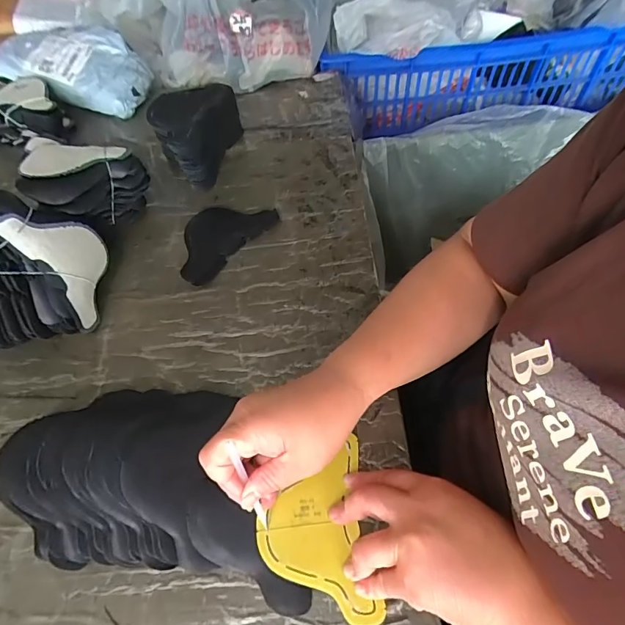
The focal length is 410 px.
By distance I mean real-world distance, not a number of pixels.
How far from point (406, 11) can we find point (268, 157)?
299 millimetres

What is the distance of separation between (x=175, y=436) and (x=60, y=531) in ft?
0.36

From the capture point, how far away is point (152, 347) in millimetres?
442

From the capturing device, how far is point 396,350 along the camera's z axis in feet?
1.07

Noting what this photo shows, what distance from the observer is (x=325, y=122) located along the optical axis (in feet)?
2.04

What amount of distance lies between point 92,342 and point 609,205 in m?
0.48

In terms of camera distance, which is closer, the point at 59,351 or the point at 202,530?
the point at 202,530

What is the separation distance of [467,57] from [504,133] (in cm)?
14.2

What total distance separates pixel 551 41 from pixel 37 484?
0.92 meters

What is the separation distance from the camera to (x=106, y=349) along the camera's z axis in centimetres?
44.6

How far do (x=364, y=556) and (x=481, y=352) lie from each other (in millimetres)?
201

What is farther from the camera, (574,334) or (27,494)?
(27,494)

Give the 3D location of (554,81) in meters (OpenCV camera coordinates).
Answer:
(0.438, -0.417, 0.742)

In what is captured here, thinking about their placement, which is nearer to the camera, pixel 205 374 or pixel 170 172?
pixel 205 374

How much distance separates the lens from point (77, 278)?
44.2 centimetres

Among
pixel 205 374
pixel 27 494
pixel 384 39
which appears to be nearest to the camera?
pixel 27 494

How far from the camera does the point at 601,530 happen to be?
0.21 metres

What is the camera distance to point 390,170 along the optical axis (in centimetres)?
75.5

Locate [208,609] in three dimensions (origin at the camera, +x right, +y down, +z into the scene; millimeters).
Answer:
(-80, 228, 315)

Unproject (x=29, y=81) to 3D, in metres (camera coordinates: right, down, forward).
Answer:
(-0.431, -0.353, 0.626)

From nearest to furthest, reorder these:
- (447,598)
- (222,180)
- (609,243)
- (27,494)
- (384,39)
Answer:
(609,243) < (447,598) < (27,494) < (222,180) < (384,39)

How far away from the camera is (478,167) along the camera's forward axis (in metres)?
0.78

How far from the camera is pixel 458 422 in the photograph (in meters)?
0.38
